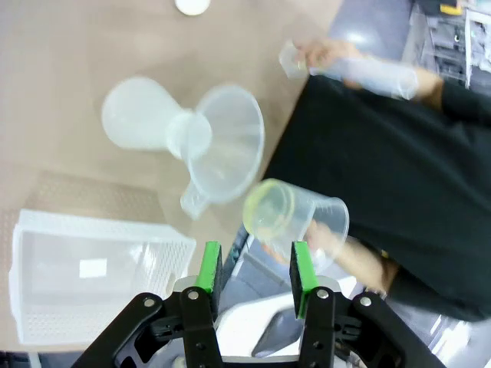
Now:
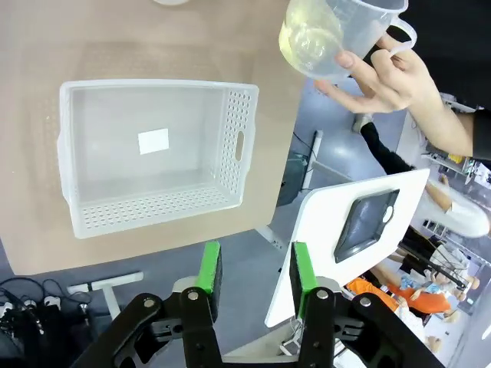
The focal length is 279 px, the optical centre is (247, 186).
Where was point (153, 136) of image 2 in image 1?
[92, 264]
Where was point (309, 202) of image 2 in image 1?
[231, 315]
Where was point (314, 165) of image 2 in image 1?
[246, 254]
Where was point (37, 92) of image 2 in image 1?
out of view
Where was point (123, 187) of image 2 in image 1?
[63, 300]
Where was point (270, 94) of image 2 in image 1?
[207, 231]
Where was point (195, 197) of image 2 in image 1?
hidden
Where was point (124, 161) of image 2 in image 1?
[66, 281]
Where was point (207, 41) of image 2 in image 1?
[156, 184]
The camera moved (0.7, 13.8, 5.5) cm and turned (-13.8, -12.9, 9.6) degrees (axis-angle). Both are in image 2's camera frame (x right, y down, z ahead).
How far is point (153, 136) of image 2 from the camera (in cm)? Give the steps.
Match in image 1: (92, 264)
Lens distortion: too large to triangulate
Depth by eye ≈ 42.6 cm
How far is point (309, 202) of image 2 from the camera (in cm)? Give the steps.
Match in image 1: (231, 315)
Lens distortion: too large to triangulate
Depth by eye ≈ 78.3 cm
